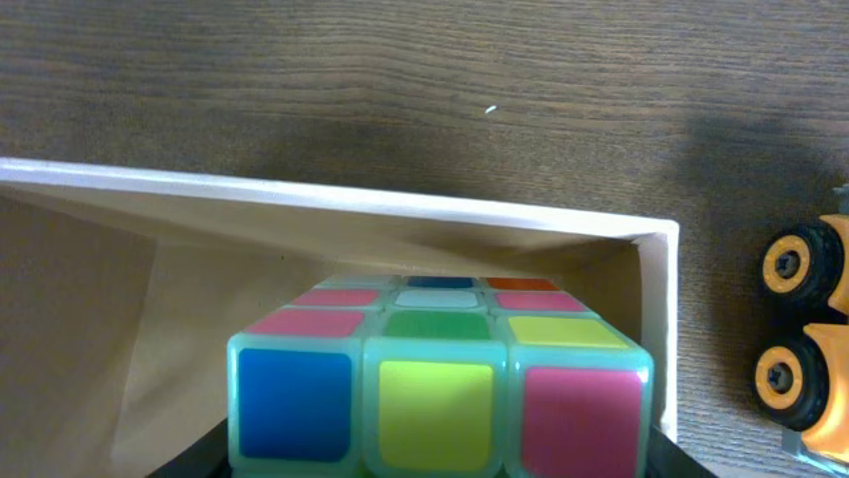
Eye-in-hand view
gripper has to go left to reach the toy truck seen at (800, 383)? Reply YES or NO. NO
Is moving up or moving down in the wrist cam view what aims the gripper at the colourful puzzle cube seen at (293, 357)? Up
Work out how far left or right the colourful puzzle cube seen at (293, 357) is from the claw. 1.6 cm to the left
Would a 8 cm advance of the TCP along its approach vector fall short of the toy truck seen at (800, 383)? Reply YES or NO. NO
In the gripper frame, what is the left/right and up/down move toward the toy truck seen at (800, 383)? 13.2 cm to the right / 3.6 cm down
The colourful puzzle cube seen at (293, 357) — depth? 5.7 cm
